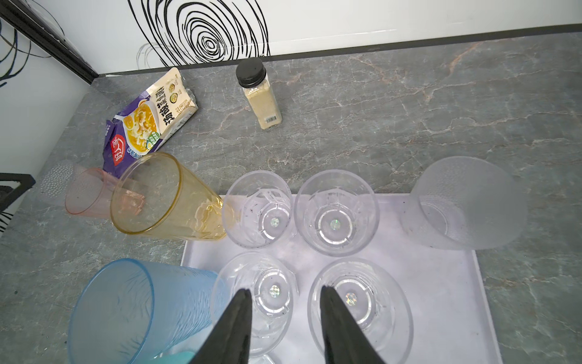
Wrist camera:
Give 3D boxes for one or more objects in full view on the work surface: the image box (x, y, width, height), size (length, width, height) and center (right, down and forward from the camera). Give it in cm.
seasoning bottle: [236, 58, 46, 72]; [4.1, 3.9, 10.6]; [-4.5, -12.3, 33.0] cm

